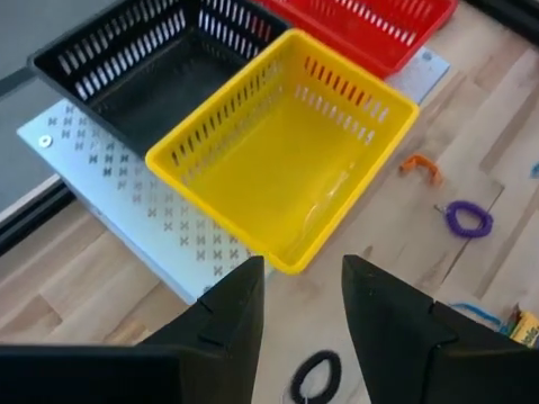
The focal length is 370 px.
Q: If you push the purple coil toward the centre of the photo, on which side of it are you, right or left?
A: right
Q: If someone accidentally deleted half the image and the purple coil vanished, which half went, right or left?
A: right
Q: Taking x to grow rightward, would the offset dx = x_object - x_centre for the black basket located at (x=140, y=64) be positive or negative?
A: negative
